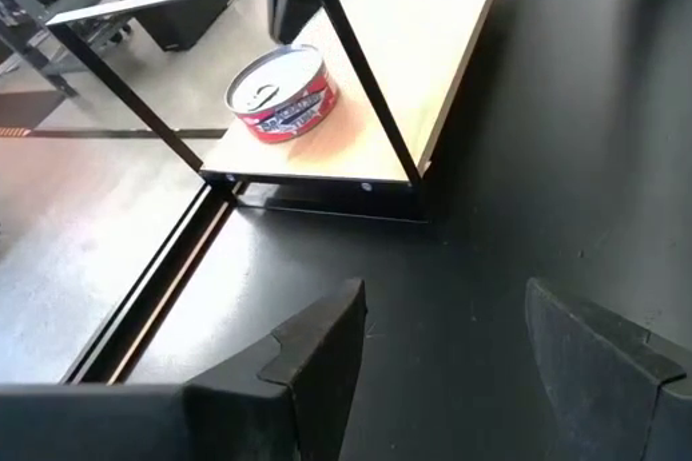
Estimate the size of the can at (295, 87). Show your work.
Real size: about 7.5 cm
Edge pixels: (239, 117), (327, 71)
Size in the image = sqrt((327 - 239)^2 + (117 - 71)^2) = 99 px
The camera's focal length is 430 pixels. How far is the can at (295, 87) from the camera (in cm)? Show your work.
Distance from the camera = focal length * real size / size in the image = 430 * 7.5 / 99 = 32.6 cm
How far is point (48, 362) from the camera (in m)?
1.579
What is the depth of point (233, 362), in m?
0.063
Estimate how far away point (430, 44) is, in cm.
36.4
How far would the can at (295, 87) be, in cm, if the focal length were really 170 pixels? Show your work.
Distance from the camera = focal length * real size / size in the image = 170 * 7.5 / 99 = 12.9 cm
